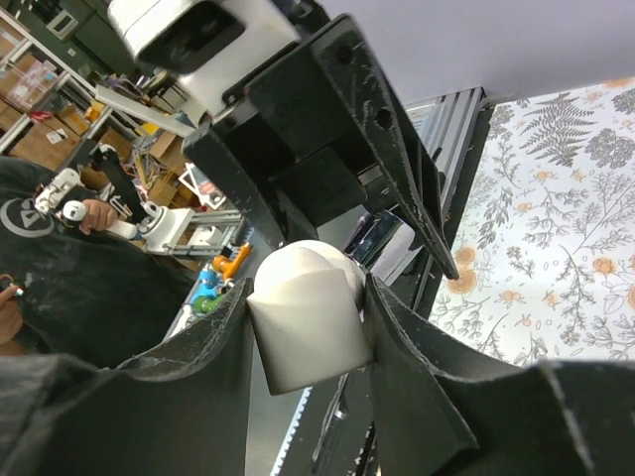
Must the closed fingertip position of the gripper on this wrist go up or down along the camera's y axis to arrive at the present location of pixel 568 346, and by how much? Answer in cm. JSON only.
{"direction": "down", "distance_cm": 9.9}

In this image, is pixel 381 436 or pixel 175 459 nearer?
pixel 175 459

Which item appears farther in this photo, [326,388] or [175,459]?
[326,388]

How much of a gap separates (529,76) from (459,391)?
79.2 cm

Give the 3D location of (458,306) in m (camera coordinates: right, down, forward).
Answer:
(0.192, 0.091, 0.521)

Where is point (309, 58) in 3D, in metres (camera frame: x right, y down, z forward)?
(-0.003, -0.083, 0.177)

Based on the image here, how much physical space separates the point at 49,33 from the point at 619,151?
5.05 meters

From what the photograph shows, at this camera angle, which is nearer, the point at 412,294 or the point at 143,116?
the point at 412,294

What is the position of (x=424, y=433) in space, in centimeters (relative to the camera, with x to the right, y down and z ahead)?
(1.9, 3.5, 6.8)

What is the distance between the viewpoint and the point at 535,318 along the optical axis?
45.4cm

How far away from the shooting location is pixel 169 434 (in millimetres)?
59

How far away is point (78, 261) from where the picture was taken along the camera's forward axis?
0.97 metres

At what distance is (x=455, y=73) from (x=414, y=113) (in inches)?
4.36

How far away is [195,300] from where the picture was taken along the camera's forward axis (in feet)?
2.80

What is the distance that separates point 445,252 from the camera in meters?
0.18

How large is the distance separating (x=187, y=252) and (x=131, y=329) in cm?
24.9

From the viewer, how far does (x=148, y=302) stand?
1063mm

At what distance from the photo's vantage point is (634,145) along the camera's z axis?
1.637ft

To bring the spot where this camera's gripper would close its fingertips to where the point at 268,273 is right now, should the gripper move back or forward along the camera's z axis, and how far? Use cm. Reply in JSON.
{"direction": "back", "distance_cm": 3.0}

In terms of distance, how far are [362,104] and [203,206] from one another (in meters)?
3.05

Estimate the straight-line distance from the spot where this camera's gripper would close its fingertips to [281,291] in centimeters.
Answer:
3.9

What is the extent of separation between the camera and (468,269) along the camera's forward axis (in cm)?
54.2

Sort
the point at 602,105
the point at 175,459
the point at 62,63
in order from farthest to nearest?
the point at 62,63, the point at 602,105, the point at 175,459

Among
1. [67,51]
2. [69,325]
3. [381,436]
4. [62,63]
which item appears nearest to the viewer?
[381,436]

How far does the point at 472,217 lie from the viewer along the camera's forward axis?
58.7cm

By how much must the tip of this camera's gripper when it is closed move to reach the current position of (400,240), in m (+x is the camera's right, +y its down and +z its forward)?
(0.042, -0.017, 0.036)

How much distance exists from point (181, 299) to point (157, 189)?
239.7 centimetres
